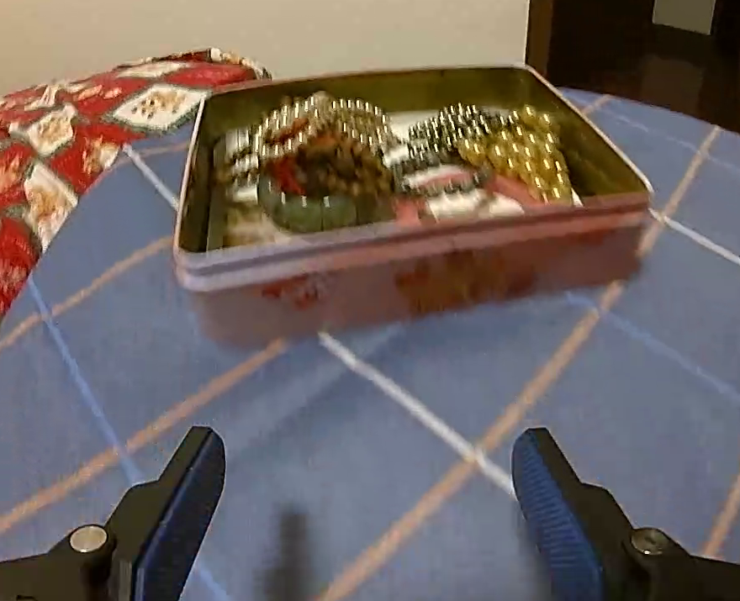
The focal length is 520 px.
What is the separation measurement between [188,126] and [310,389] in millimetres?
240

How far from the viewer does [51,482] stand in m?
0.156

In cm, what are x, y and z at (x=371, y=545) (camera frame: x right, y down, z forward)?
(0.0, 7.5, 14.7)

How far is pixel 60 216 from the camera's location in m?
0.290

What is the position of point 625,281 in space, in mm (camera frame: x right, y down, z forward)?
(120, -9, 222)

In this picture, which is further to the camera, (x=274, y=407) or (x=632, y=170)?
(x=632, y=170)

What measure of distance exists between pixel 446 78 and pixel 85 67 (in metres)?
1.538

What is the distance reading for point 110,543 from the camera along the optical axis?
0.232ft

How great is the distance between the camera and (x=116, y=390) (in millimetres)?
187

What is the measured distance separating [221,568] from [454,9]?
1370 millimetres

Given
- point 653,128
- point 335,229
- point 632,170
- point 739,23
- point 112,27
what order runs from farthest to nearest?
point 739,23 → point 112,27 → point 653,128 → point 335,229 → point 632,170

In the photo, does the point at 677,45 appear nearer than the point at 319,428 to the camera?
No

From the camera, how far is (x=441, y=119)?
28.0 centimetres

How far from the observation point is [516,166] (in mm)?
254

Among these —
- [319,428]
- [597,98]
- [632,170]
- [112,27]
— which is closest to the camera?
[319,428]

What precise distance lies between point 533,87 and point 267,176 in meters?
0.169

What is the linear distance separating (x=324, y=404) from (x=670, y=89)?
248.0 centimetres

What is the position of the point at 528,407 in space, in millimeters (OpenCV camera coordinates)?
(58, 39, 179)

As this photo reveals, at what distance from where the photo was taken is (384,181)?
241 mm

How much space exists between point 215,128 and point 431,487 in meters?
0.231

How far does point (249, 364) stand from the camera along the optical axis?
199 millimetres

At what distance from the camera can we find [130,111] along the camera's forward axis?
401 mm

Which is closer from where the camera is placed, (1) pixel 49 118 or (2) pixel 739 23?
(1) pixel 49 118
